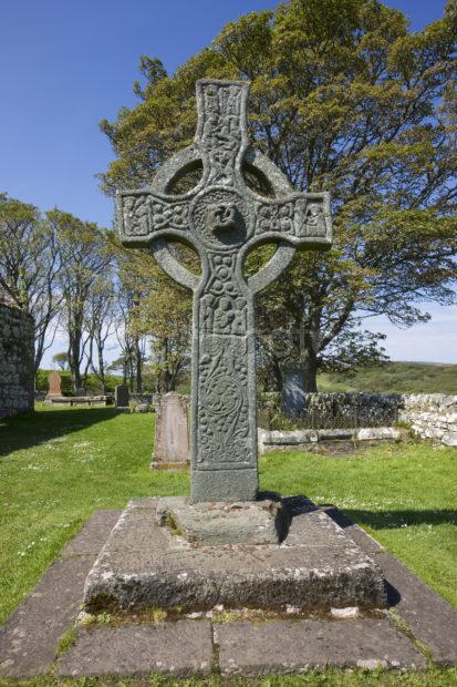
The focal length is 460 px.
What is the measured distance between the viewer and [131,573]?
8.08 ft

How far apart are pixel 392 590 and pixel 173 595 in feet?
4.38

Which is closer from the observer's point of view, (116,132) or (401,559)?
(401,559)

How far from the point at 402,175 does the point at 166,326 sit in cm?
968

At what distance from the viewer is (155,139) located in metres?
15.5

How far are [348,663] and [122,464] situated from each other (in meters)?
7.21

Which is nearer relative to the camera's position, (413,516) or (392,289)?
(413,516)

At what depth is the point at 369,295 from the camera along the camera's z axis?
541 inches

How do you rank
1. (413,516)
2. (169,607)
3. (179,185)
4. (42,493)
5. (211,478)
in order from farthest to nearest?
1. (179,185)
2. (42,493)
3. (413,516)
4. (211,478)
5. (169,607)

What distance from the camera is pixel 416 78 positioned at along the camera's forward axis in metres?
14.4

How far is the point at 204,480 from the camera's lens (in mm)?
3201

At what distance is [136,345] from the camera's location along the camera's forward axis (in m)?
34.6

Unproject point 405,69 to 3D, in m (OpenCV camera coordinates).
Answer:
(5.50, -8.51, 14.41)

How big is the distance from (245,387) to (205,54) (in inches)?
603

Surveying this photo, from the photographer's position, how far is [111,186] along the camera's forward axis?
17.1 meters

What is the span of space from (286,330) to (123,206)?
1201cm

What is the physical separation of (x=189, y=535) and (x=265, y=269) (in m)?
1.88

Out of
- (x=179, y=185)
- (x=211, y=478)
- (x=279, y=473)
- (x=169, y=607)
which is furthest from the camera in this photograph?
(x=179, y=185)

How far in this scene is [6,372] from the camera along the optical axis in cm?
1508

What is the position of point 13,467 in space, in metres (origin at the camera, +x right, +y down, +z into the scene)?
(-3.80, 2.19, 8.21)

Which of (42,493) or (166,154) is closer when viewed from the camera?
(42,493)

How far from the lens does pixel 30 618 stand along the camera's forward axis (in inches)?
98.0

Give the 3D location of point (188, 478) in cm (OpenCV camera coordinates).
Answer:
(-67, 225, 777)
